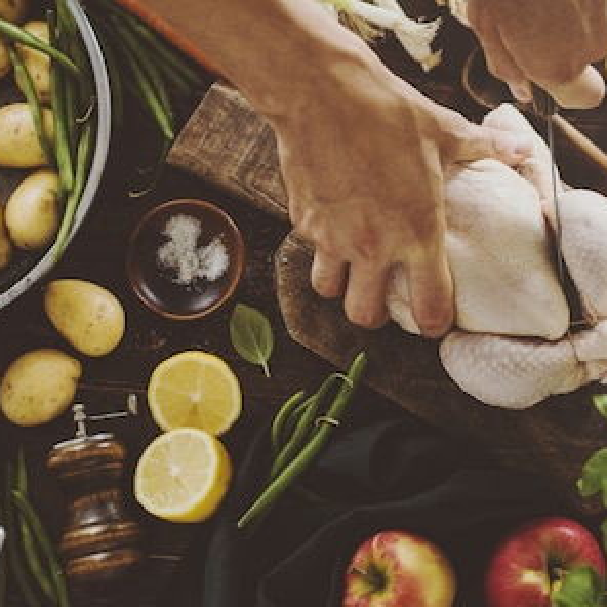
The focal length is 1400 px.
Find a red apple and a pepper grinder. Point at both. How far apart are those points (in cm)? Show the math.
Red apple: at (536, 573), depth ~ 89.1 cm
Pepper grinder: at (95, 503), depth ~ 94.5 cm
Difference in the image plane ~ 29.7 cm
Depth difference = 94.5 - 89.1 = 5.4 cm
Total distance = sqrt(difference in the image plane**2 + depth difference**2) = sqrt(29.7**2 + 5.4**2) = 30.2 cm
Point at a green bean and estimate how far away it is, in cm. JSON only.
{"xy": [308, 448], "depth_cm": 93.9}
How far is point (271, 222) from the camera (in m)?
0.99
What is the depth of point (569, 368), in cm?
89.6
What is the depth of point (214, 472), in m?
0.93
